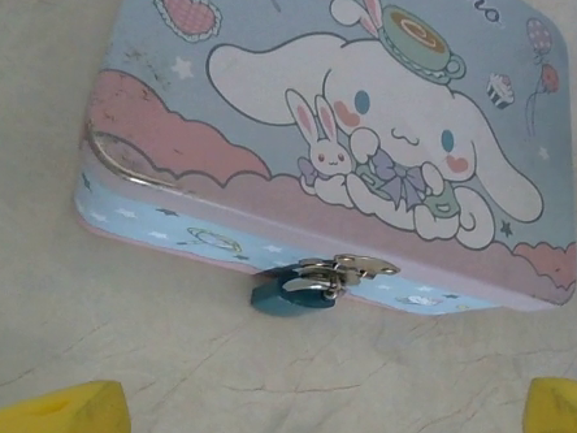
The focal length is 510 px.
What's the distance between the tin at (342,95) and the padlock at (293,291)? Report lengths in centimetres. Just the number. 7.0
Between the tin at (342,95) and the spot at pixel (230,152), what's closest to the camera? spot at pixel (230,152)
How far off is the little hasp at (342,271) from whoever took this picture? Report lengths in centimetres. Just the number. 16.4
The table at (18,95): more than 13 cm from the lens or not? Reply YES or NO. YES.
From where the camera is, is the padlock at (293,291) the more distant one compared to the spot at pixel (439,407)? Reply YES or NO. NO.
Could you check which is nearer to the camera, the spot at pixel (459,285) or the spot at pixel (161,265)? spot at pixel (459,285)
Report the depth value at the spot at pixel (382,3). Report lengths in centimetres. Just the number. 17.0
Need the closer of the spot at pixel (211,13) and the spot at pixel (244,319) to the camera. spot at pixel (211,13)
